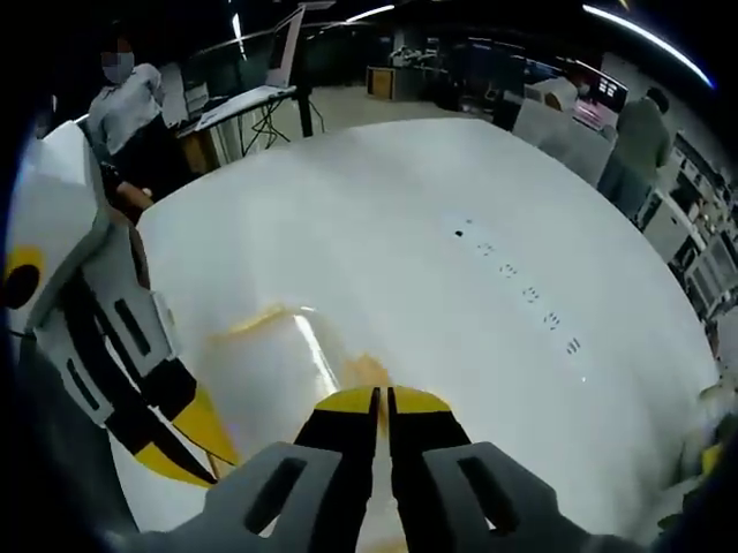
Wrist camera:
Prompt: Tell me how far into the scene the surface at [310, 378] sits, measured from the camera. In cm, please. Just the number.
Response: 20.2

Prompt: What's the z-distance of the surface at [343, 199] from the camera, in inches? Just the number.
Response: 14.3

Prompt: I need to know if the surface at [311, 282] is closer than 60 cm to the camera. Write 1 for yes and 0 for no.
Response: 1

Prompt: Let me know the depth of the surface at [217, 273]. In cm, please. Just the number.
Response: 27.5

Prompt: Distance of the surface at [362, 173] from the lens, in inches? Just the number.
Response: 16.5

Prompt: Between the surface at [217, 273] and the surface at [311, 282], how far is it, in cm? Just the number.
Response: 14.1

